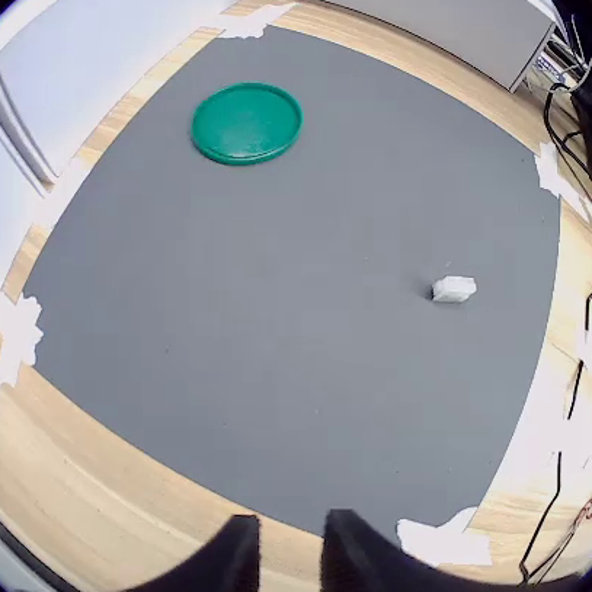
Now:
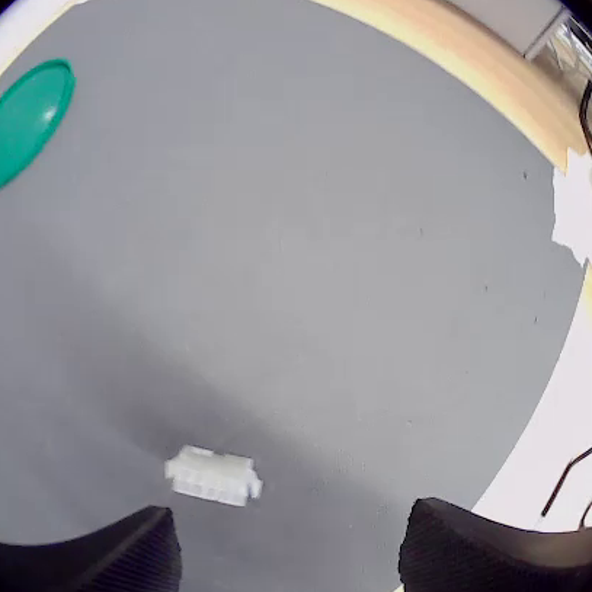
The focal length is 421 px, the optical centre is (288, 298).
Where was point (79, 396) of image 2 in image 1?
[370, 274]
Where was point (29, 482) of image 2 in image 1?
[322, 358]
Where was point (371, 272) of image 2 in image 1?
[478, 204]
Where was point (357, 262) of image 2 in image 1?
[472, 201]
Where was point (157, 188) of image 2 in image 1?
[385, 171]
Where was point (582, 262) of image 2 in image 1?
[557, 196]
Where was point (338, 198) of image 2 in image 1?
[458, 176]
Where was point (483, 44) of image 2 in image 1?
[488, 89]
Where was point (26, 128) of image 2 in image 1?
[266, 129]
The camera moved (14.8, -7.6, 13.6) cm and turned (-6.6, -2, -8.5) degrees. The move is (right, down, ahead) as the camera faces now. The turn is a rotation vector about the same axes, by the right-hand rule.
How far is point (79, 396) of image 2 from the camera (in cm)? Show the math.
Same point in image 1: (370, 274)
Lens distortion: too large to triangulate
Depth ≈ 13.3 cm
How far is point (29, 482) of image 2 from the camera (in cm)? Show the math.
Same point in image 1: (322, 358)
Lens distortion: too large to triangulate
Depth ≈ 12.6 cm
